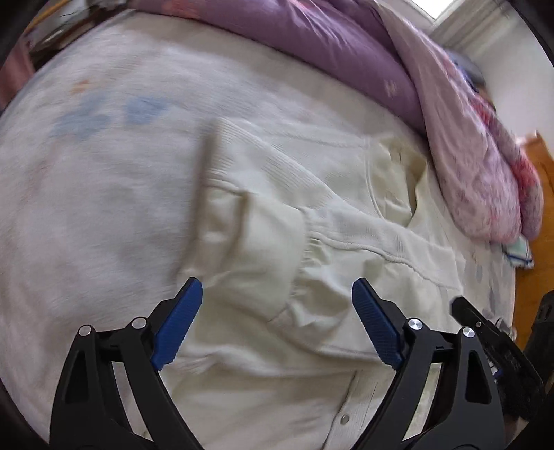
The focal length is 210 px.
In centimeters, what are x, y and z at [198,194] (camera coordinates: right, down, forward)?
(-7.0, -2.5, 17.8)

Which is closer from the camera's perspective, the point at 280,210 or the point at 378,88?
the point at 280,210

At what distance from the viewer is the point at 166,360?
61 millimetres

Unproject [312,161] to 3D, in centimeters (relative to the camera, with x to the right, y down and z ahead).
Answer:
(4.0, -6.9, 23.0)

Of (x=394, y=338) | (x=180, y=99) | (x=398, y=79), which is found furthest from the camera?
(x=398, y=79)

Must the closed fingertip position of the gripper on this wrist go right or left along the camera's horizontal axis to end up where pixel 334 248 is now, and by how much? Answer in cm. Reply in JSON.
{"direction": "right", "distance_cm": 5.5}

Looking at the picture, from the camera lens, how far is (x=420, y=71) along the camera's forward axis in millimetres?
266

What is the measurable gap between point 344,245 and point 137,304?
19.3cm

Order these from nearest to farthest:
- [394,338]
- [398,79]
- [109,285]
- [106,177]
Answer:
[394,338] → [109,285] → [106,177] → [398,79]

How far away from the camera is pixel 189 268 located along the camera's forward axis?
0.158 metres

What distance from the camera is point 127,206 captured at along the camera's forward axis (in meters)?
0.151

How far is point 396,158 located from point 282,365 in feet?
1.093

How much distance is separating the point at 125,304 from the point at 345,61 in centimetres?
43.4

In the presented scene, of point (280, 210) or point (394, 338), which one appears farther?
point (280, 210)

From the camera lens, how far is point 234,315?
0.523 ft

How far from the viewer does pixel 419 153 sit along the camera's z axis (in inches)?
13.06

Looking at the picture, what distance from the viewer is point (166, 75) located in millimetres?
198

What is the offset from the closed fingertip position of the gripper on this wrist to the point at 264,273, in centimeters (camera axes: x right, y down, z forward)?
(-1.0, 0.6, 3.3)

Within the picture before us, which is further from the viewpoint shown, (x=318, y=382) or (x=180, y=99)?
(x=180, y=99)

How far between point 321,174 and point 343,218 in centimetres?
5.7

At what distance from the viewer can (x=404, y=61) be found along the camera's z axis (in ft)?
0.927

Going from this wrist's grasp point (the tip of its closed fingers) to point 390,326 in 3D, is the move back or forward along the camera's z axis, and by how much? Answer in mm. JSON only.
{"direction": "back", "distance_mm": 59}

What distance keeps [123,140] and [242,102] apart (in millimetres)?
144

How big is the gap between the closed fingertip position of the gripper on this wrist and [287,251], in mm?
47

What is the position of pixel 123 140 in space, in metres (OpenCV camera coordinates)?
(-0.158, -0.084, 0.162)

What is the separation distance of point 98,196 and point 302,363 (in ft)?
0.803

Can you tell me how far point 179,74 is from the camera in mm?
205
